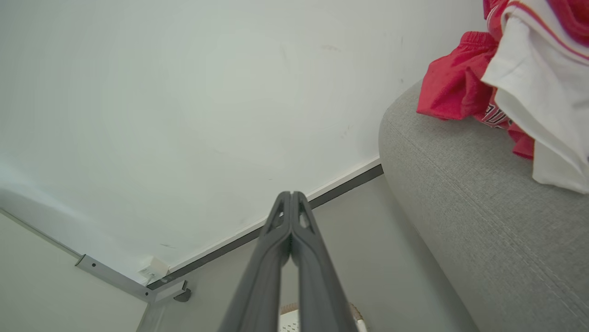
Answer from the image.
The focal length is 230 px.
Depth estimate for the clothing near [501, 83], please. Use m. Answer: about 0.15 meters
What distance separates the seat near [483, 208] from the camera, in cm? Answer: about 20 centimeters
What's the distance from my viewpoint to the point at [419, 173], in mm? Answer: about 292 millimeters
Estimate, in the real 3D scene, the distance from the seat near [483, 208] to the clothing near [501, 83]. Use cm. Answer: about 11 centimeters
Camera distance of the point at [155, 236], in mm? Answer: about 888 millimeters
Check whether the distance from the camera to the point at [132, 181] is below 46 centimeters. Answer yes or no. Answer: no
